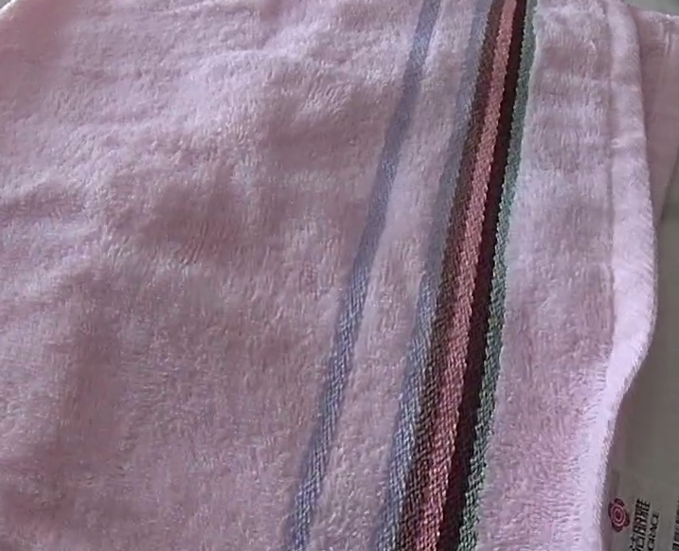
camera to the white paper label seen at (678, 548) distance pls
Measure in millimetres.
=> 168mm.
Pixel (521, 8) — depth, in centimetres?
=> 29.6cm.
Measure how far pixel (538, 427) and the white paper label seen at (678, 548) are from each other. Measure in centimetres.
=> 5.3cm.
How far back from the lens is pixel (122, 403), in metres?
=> 0.194m.
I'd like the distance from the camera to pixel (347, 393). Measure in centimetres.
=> 19.6cm.
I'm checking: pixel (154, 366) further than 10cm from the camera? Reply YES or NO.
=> YES.
